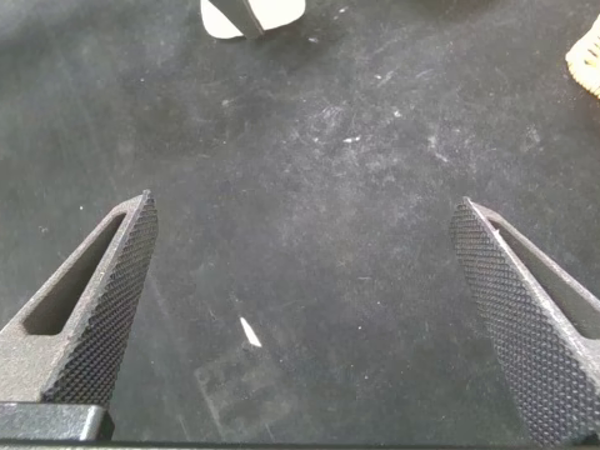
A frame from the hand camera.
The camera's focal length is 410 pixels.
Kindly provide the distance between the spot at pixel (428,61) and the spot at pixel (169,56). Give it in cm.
about 21.7 centimetres
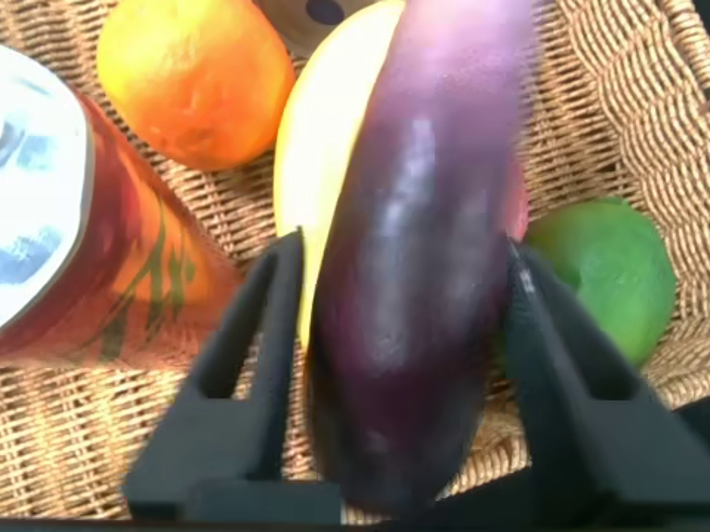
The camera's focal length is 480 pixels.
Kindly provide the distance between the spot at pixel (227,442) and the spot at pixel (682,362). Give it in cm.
about 18.7 centimetres
